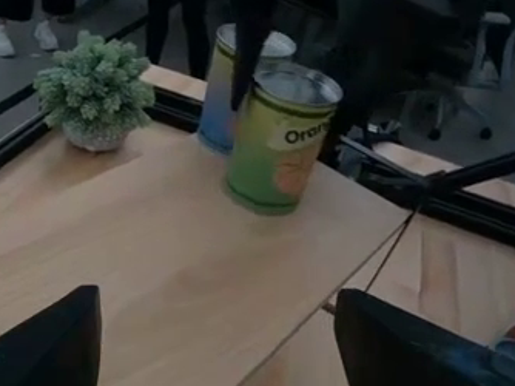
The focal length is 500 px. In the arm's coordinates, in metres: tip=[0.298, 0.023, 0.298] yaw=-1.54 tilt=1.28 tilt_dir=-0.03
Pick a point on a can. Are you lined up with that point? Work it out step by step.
Can: at (279, 141)
Where the gripper would land if lowered vertically: below the picture
Error right in the picture ≈ 0.075 m
Error up in the picture ≈ 0.252 m
Picture right, in the arm's axes = (cos(yaw), sin(yaw)) = (cos(-1.54), sin(-1.54)) = (0.031, -1.000)
Picture up, in the arm's axes = (-sin(yaw), cos(yaw)) = (1.000, 0.031)
Move = error right · picture right + error up · picture up = 0.075 · (0.031, -1.000) + 0.252 · (1.000, 0.031) = (0.254, -0.067) m
Goal = tip + move = (0.298, 0.023) + (0.254, -0.067) = (0.552, -0.044) m
Length of the move = √(0.254² + (-0.067)²) = 0.263 m
Lined up (within 0.02 m)? 0.263 ≥ 0.02, so no
